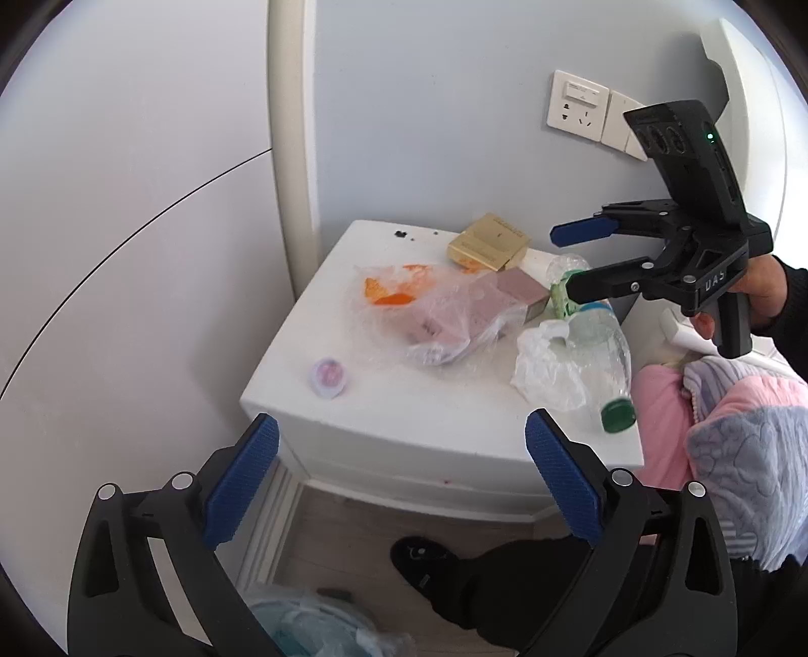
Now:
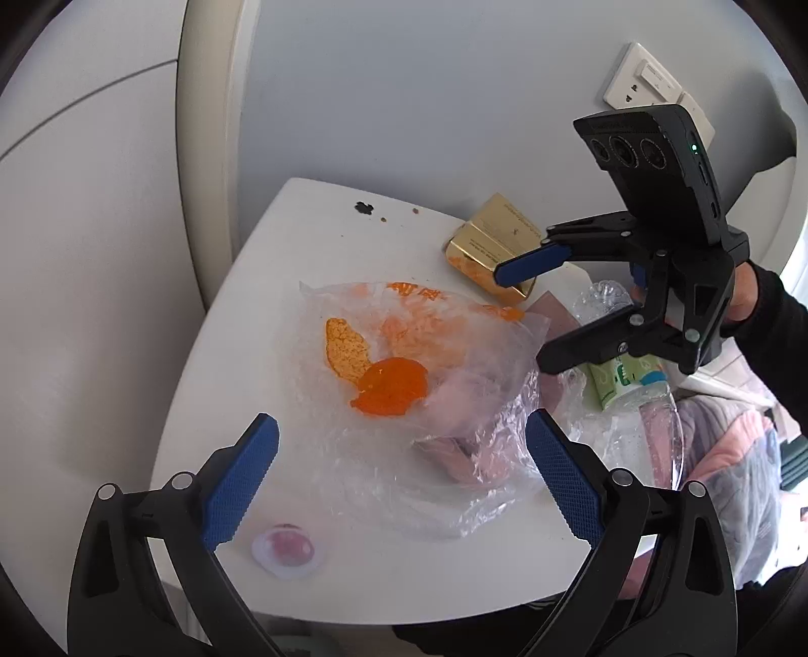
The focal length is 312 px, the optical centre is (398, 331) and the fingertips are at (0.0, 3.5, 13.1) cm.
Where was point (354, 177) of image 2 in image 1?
[394, 214]
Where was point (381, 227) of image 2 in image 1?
[410, 243]
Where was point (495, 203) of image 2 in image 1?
[485, 219]
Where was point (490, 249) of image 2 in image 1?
[476, 247]
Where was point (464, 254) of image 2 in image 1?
[457, 251]
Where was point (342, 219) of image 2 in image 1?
[386, 241]
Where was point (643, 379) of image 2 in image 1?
[581, 309]
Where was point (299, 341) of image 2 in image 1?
[351, 290]
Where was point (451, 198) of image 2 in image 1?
[459, 221]
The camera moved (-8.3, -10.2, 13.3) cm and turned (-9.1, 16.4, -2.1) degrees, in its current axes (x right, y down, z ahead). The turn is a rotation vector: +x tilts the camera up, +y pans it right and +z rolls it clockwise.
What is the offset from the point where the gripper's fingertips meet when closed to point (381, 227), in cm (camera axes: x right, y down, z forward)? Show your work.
In image 1: (410, 243)
Lens distortion: small
With the camera's turn undone = (410, 243) rotated by (9.1, -16.4, 2.1) degrees = (321, 181)
Disparity in x = 321 - 381 = -60 px
Pixels from centre = 321 - 398 = -77 px
Depth = (focal length * move right - pixels from centre * move ahead) / disparity = (312 * (-8.3) - (-77) * 13.3) / (-60) = (-2589.6 - (-1024.1)) / (-60) = -1565.5 / (-60) = 26.1 cm
Right of the camera ≈ -1.5 cm
Down from the camera ≈ -9.2 cm
Offset = (right, down, depth) - fingertips = (-1.5, -9.2, 26.1) - (0.0, 3.5, 13.1) = (-1.5, -12.7, 13.0) cm
Would closing now pinch that exact spot? no
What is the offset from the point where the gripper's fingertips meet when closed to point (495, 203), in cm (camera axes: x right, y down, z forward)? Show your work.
In image 1: (485, 219)
Lens distortion: small
With the camera's turn undone = (485, 219) rotated by (9.1, -16.4, 2.1) degrees = (401, 167)
Disparity in x = 401 - 495 = -94 px
Pixels from centre = 401 - 398 = 3 px
Depth = (focal length * move right - pixels from centre * move ahead) / disparity = (312 * (-8.3) - 3 * 13.3) / (-94) = (-2589.6 - 39.9) / (-94) = -2629.5 / (-94) = 28.0 cm
Right of the camera ≈ 9.6 cm
Down from the camera ≈ -12.7 cm
Offset = (right, down, depth) - fingertips = (9.6, -12.7, 28.0) - (0.0, 3.5, 13.1) = (9.6, -16.2, 14.9) cm
Would closing now pinch that exact spot? no
